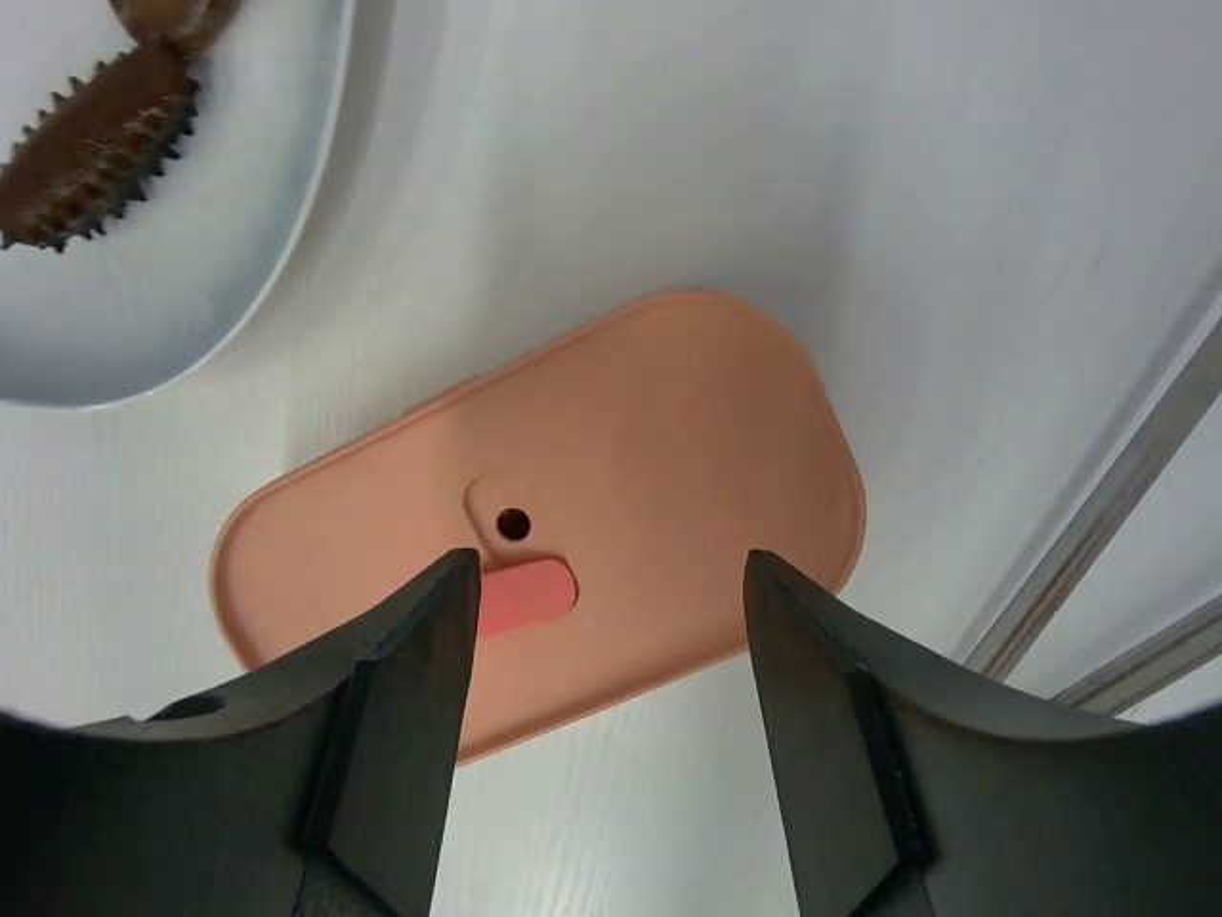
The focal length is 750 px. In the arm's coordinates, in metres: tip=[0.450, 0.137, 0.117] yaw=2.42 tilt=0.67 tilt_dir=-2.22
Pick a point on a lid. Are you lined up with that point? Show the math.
Lid: at (650, 459)
Where the gripper would land if lowered straight down: (624, 493)
Offset right in the picture ≈ 0.008 m
Offset up in the picture ≈ 0.009 m
Picture right, in the arm's axes = (cos(yaw), sin(yaw)) = (cos(2.42), sin(2.42)) = (-0.751, 0.661)
Picture up, in the arm's axes = (-sin(yaw), cos(yaw)) = (-0.661, -0.751)
Move = offset right × picture right + offset up × picture up = 0.008 × (-0.751, 0.661) + 0.009 × (-0.661, -0.751) = (-0.012, -0.001) m
New position = tip + move = (0.450, 0.137) + (-0.012, -0.001) = (0.438, 0.136) m
Length of the move = √((-0.012)² + (-0.001)²) = 0.012 m
Lined up (within 0.02 m)? 0.012 < 0.02, so yes
